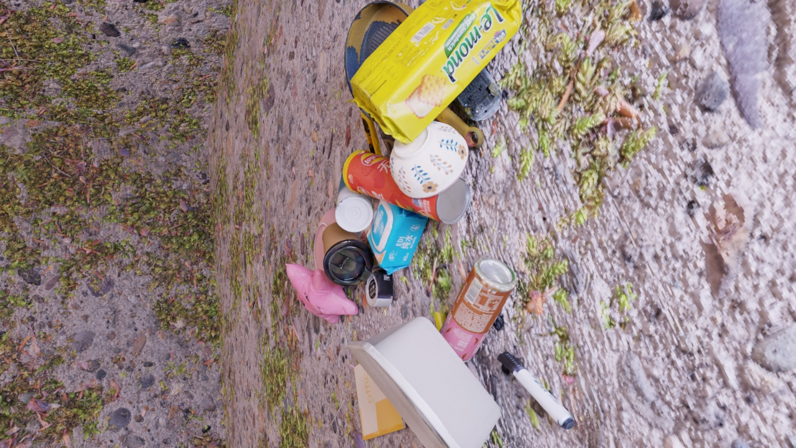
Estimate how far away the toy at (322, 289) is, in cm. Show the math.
Edge pixels: (287, 263), (350, 315)
Real size across the line of sight ≈ 17.6 cm
Size in pixels = √((350 − 287)² + (315 − 263)²) = 82 px
Focal length ≈ 570 px
Depth = focal length × real size ÷ size in pixels = 570 × 17.6 ÷ 82 = 122.3 cm
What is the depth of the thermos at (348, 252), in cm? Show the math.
Edge pixels: (334, 222), (334, 282)
Real size across the line of sight ≈ 11.3 cm
Size in pixels = 282 − 222 = 60 px
Depth = focal length × real size ÷ size in pixels = 570 × 11.3 ÷ 60 = 107.3 cm
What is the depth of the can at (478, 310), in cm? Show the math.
Edge pixels: (502, 262), (452, 348)
Real size across the line of sight ≈ 13.1 cm
Size in pixels = √((502 − 452)² + (348 − 262)²) = 99 px
Depth = focal length × real size ÷ size in pixels = 570 × 13.1 ÷ 99 = 75.4 cm
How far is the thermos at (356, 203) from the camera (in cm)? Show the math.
Edge pixels: (342, 180), (343, 229)
Real size across the line of sight ≈ 9.1 cm
Size in pixels = √((343 − 342)² + (229 − 180)²) = 49 px
Depth = focal length × real size ÷ size in pixels = 570 × 9.1 ÷ 49 = 105.9 cm
